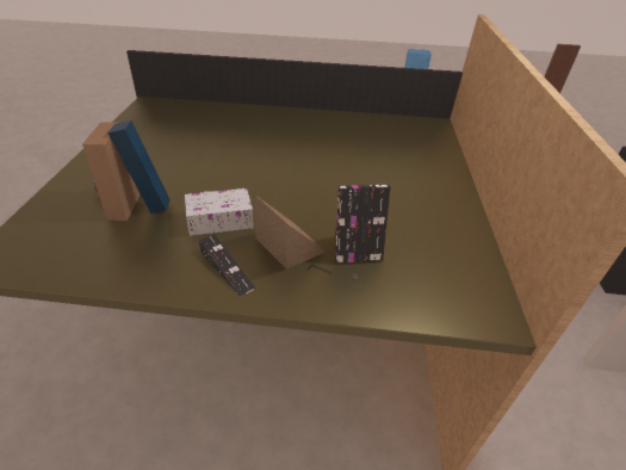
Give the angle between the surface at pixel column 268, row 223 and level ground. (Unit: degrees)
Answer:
90°.
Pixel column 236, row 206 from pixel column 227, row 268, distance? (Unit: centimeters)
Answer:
17.9 centimeters.
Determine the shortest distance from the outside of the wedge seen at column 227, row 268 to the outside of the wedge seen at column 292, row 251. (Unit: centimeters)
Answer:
8.9 centimeters.
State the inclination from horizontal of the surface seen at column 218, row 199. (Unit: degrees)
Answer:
0°.
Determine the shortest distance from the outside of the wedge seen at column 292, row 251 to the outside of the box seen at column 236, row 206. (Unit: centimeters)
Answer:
3.8 centimeters.
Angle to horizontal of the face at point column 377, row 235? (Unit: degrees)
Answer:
75°.
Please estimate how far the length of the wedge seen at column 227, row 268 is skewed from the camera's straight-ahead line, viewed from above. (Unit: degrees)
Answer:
41°.
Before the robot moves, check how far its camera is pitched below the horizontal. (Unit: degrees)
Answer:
38°.
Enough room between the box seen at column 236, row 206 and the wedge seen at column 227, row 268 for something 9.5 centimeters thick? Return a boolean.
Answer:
False
